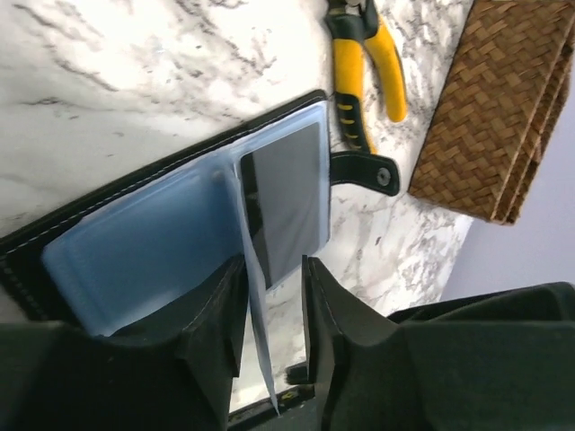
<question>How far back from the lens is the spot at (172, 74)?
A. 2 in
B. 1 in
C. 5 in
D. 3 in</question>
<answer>C.</answer>
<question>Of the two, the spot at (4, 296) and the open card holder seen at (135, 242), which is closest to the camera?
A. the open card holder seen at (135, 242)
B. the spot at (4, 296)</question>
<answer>B.</answer>
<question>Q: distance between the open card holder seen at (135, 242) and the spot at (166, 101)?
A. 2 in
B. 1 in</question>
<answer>A.</answer>
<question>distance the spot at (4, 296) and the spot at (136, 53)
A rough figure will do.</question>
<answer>3 in</answer>
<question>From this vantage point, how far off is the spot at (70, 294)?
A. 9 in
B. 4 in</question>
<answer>B.</answer>
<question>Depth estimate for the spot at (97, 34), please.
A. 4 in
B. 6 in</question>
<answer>A.</answer>
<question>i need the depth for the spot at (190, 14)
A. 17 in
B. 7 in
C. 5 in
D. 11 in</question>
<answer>C.</answer>
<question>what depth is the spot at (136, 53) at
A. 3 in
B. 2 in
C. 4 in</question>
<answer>C.</answer>
